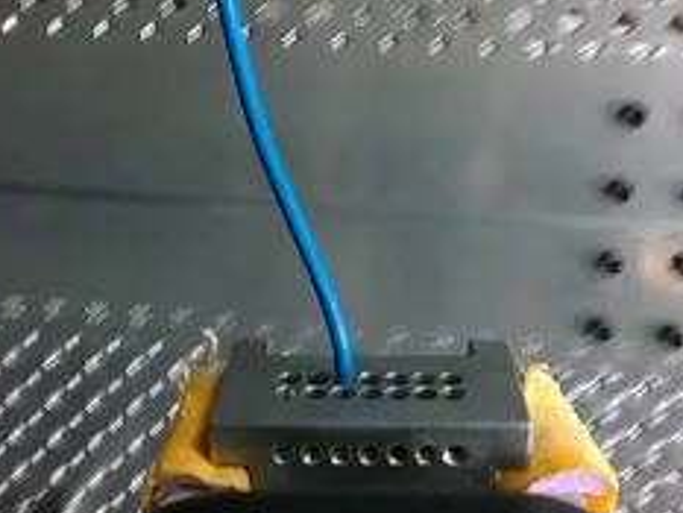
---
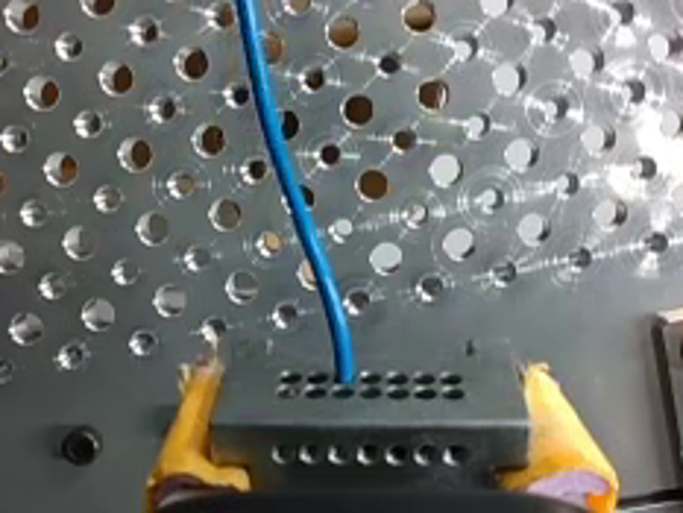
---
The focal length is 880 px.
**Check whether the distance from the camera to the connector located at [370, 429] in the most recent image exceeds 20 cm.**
No

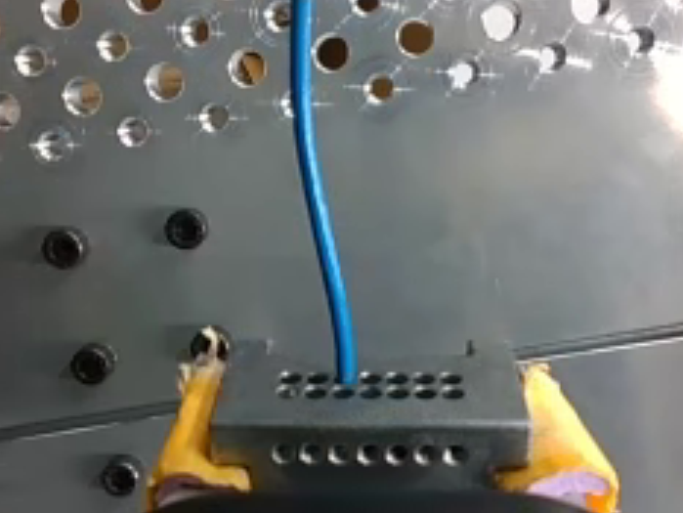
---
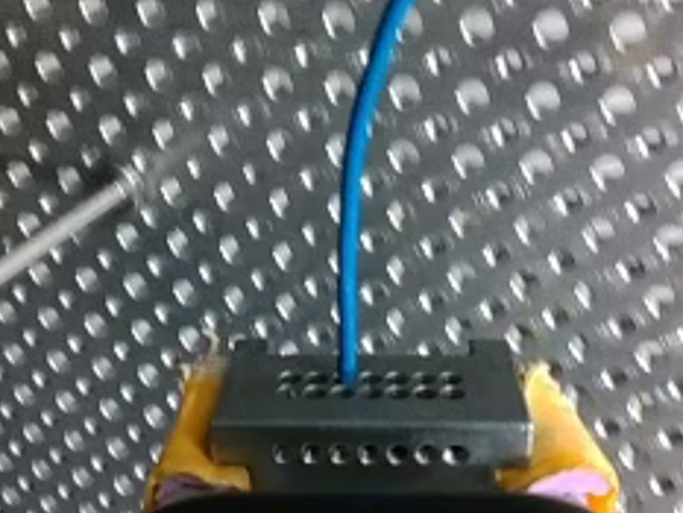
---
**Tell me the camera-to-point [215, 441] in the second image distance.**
10.9 cm

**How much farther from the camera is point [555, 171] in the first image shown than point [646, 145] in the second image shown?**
13.3 cm

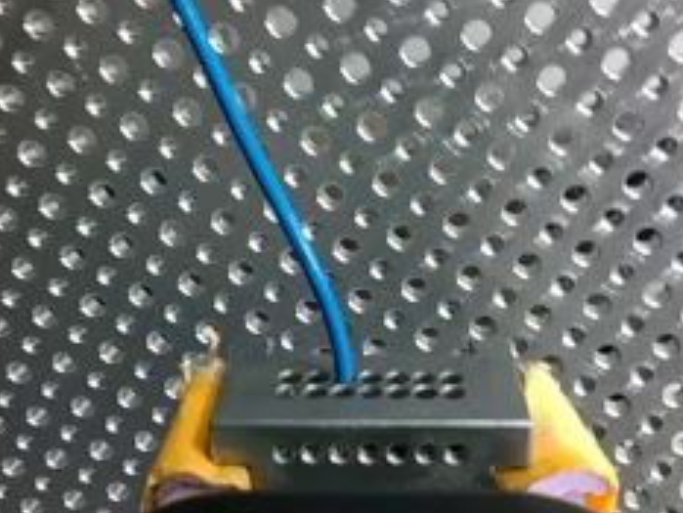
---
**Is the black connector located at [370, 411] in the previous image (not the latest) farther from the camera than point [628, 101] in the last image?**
No

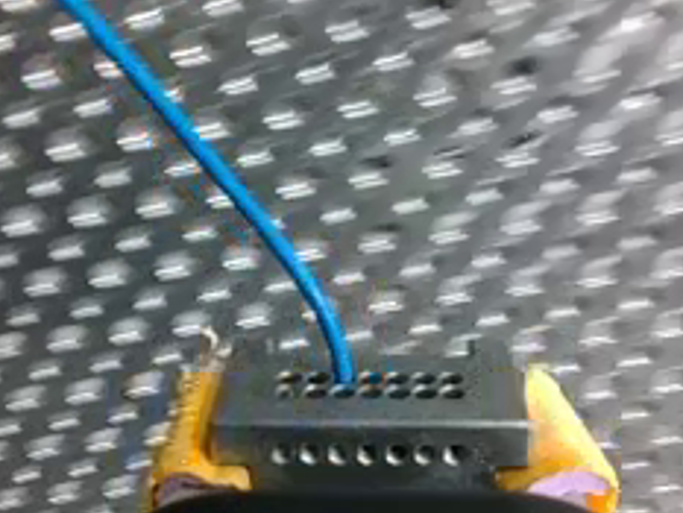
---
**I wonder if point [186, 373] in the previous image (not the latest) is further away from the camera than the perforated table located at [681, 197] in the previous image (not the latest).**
Yes

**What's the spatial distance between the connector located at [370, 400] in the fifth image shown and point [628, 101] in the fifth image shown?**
20.3 cm

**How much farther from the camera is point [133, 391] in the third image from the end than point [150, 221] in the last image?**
10.0 cm

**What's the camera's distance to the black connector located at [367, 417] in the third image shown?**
10.8 cm

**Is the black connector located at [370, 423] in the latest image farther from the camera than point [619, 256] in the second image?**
No

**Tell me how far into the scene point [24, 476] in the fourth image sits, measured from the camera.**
39.2 cm

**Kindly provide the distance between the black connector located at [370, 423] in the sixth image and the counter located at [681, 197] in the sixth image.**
16.0 cm

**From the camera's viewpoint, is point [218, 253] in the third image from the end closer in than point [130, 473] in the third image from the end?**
Yes

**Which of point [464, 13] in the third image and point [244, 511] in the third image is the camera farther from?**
Point [464, 13] in the third image

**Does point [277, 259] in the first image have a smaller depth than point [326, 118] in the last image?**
No

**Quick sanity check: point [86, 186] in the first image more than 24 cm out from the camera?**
Yes

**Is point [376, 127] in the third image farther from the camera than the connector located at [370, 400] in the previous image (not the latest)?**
Yes

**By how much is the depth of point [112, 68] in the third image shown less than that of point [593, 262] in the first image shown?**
16.1 cm

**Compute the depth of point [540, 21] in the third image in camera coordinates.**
20.4 cm

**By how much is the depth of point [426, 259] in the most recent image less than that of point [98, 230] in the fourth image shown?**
6.6 cm

